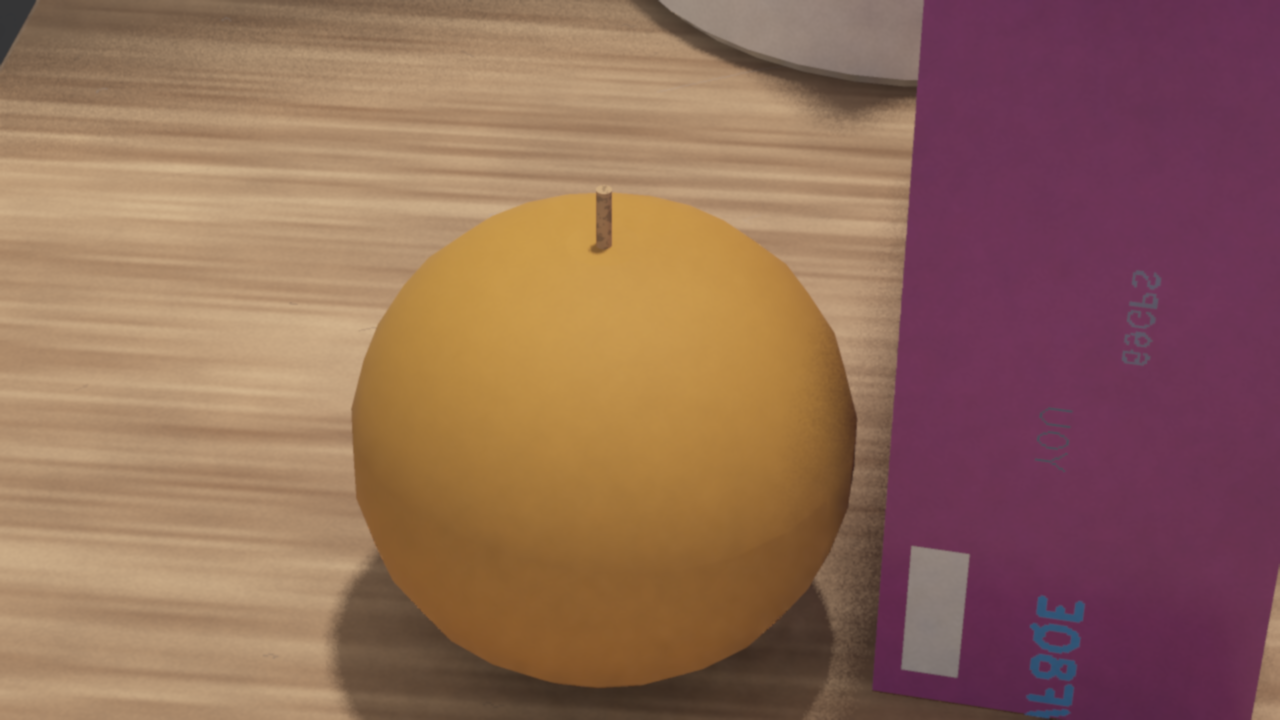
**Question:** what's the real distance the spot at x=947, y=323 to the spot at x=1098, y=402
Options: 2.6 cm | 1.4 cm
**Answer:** 2.6 cm

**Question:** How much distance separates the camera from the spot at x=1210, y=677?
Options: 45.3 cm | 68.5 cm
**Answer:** 45.3 cm

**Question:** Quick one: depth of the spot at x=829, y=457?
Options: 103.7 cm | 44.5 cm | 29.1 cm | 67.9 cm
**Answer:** 44.5 cm

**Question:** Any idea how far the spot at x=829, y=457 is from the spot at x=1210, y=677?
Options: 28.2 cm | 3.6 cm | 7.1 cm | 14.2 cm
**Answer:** 7.1 cm

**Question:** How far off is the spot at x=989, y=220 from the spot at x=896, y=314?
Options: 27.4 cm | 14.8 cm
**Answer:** 14.8 cm

